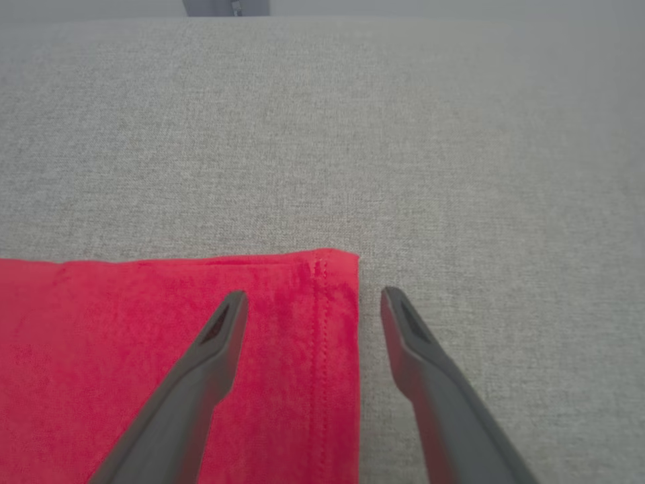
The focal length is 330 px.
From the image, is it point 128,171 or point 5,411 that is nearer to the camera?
point 5,411

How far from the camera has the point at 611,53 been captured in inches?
7.93

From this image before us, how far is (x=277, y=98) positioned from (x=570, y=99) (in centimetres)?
15.3

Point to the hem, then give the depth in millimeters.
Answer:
[340, 322], 121 millimeters

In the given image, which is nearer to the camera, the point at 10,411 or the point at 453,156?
the point at 10,411

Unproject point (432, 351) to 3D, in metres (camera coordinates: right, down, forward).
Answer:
(0.026, 0.026, 0.078)

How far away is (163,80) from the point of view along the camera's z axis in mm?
184

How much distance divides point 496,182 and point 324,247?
85 millimetres

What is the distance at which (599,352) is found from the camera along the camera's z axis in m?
0.12

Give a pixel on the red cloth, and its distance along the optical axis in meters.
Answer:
(48, 350), 0.117 meters

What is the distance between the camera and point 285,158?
0.521 feet

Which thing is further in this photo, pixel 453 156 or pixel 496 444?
pixel 453 156

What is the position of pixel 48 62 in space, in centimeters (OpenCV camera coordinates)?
(-16.4, -10.7, 19.4)

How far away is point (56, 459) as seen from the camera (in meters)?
0.10

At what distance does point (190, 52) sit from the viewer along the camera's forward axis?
7.71 inches

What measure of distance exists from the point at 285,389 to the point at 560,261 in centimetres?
12.3

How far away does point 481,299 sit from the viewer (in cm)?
13.1

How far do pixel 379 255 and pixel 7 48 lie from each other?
269 millimetres

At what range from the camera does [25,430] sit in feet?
0.34
